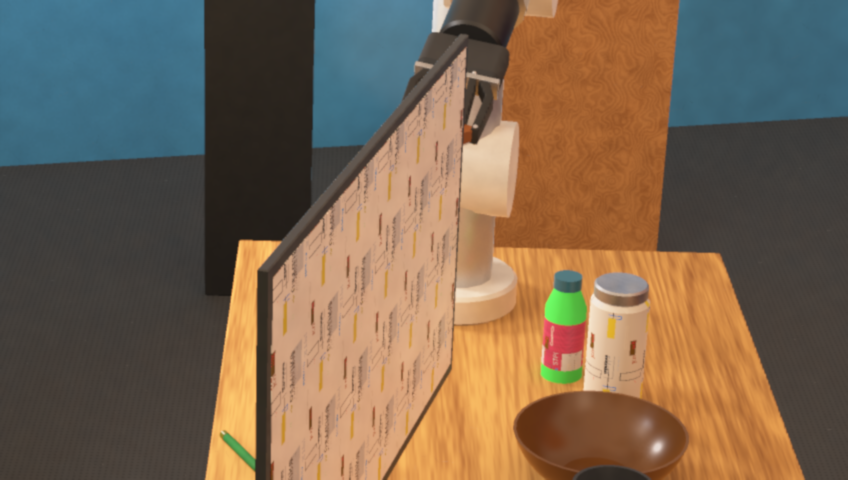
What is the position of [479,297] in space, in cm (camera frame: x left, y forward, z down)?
(-6.2, 234.6, 6.4)

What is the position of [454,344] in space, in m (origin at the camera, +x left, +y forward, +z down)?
(-0.034, 2.312, 0.115)

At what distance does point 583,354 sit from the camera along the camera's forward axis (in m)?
2.24

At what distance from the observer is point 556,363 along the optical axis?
222.8 centimetres

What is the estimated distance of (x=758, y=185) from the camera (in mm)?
5313

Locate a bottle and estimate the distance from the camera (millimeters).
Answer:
(564, 329), 2211 millimeters

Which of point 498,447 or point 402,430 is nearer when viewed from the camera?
point 402,430

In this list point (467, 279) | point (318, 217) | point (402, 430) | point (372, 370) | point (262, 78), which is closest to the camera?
point (318, 217)

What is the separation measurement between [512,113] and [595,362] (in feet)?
8.37

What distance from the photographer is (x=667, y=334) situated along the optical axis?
235.7 centimetres

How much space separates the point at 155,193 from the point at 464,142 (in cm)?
312.9

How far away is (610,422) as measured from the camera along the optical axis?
2.10m

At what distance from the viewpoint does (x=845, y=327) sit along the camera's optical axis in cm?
456.8

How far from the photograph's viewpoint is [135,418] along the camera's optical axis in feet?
13.34

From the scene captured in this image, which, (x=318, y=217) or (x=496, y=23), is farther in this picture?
(x=496, y=23)

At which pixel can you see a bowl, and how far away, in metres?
(599,434), 2.102 metres

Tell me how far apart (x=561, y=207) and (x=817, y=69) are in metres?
1.30

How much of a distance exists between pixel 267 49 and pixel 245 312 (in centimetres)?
205.7

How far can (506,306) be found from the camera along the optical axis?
2375 millimetres
